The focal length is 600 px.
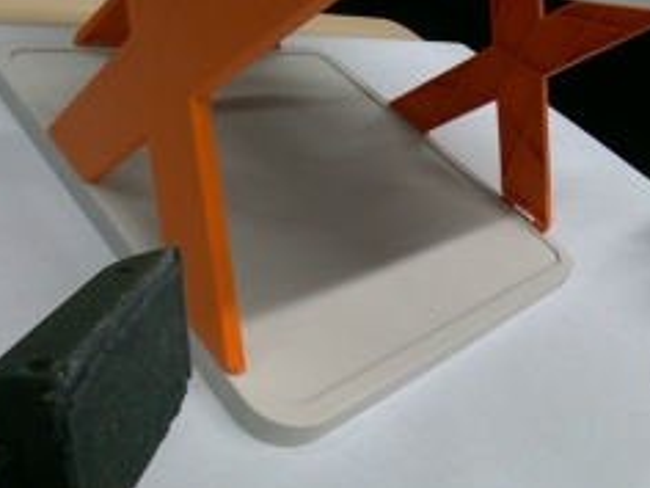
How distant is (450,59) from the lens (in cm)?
60.4

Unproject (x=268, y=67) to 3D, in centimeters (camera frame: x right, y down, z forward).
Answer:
(-3.7, -12.0, 40.8)

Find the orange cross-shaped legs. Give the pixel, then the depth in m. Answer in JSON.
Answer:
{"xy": [191, 86], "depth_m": 0.184}

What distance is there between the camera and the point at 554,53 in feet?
1.087

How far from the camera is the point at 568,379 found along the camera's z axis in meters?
0.281

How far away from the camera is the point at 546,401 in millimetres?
263

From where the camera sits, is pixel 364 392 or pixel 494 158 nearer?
pixel 364 392

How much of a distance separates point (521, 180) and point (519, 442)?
177 millimetres

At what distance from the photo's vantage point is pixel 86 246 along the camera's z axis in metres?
0.244

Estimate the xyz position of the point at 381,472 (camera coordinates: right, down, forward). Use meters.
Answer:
(0.020, 0.080, 0.208)

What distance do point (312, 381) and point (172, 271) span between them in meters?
0.133

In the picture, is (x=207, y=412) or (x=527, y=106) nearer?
(x=207, y=412)

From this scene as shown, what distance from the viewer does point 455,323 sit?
265 mm

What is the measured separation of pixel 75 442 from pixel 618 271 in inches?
15.15

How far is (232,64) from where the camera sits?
0.170 m

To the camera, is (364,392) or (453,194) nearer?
(364,392)

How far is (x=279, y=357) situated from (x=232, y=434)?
3.2 cm

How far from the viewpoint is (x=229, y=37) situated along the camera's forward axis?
0.167 m
